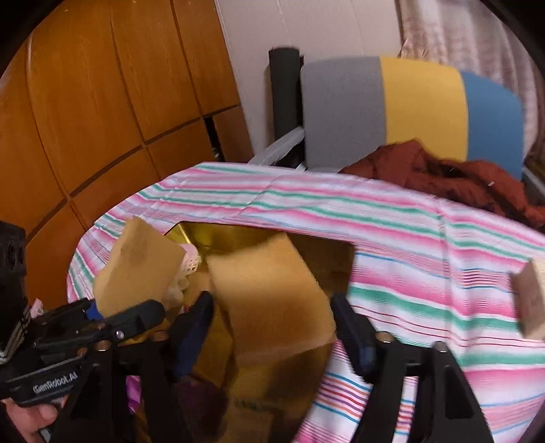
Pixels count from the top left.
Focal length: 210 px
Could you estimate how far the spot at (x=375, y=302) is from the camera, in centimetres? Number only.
19.1
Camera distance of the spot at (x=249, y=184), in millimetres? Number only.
470
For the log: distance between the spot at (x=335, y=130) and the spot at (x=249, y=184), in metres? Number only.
0.571
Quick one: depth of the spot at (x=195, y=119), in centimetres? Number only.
88.5
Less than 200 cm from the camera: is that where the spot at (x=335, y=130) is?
Yes
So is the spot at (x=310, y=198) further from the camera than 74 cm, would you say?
No
